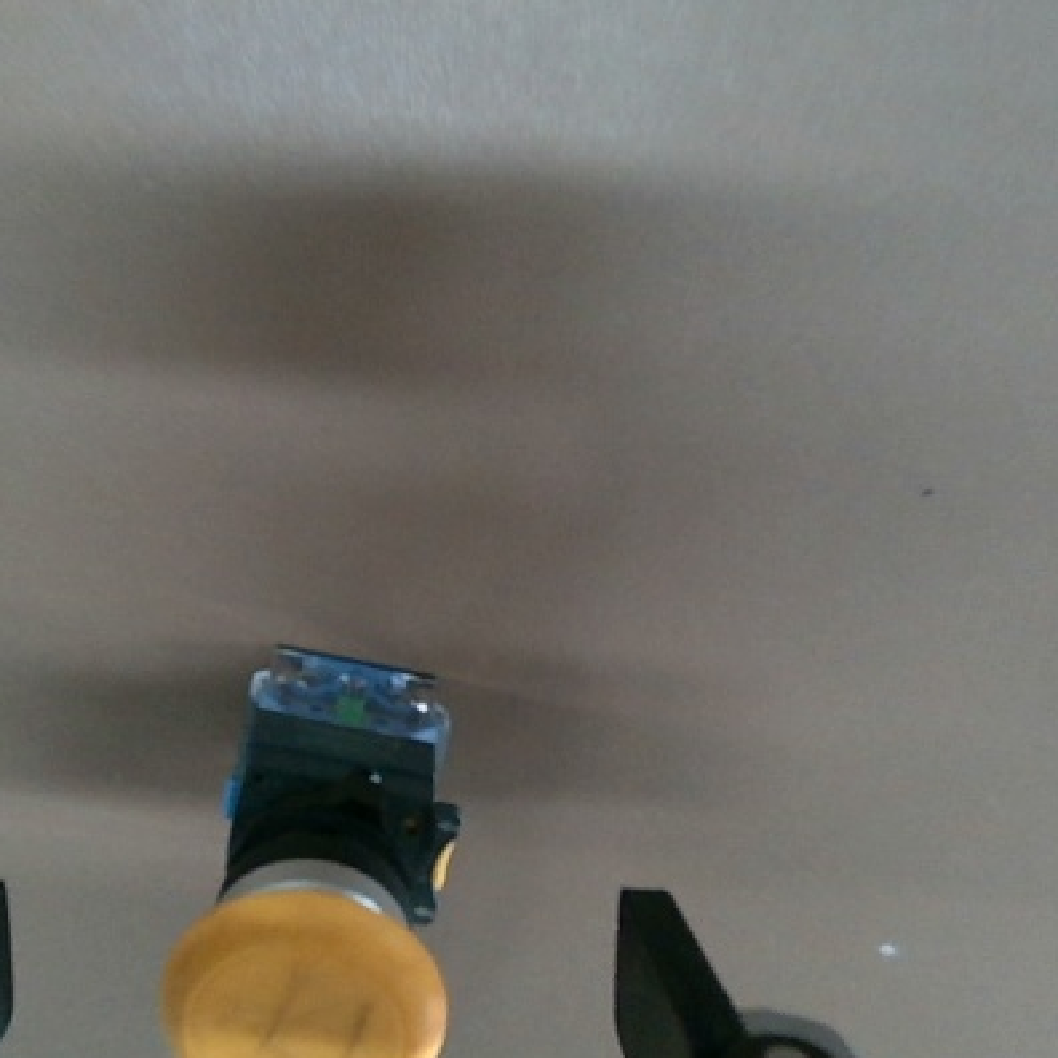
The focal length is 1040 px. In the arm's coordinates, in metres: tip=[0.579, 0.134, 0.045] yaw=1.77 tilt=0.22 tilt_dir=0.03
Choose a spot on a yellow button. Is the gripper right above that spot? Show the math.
Yellow button: at (305, 1013)
Where the gripper would land: (323, 914)
Error right in the image ≈ 0.000 m
Error up in the image ≈ 0.007 m, after correcting for the viewing angle (in raw pixels, the point is below the landing spot)
Image right, in the arm's axes = (cos(yaw), sin(yaw)) = (cos(1.77), sin(1.77)) = (-0.198, 0.980)
Image up, in the arm's axes = (-sin(yaw), cos(yaw)) = (-0.980, -0.198)
Move = error right × image right + error up × image up = 0.000 × (-0.198, 0.980) + 0.007 × (-0.980, -0.198) = (-0.007, -0.001) m
Target = tip + move = (0.579, 0.134) + (-0.007, -0.001) = (0.572, 0.133) m
Distance to move = √((-0.007)² + (-0.001)²) = 0.007 m
Lined up (within 0.02 m)? 0.007 < 0.02, so yes
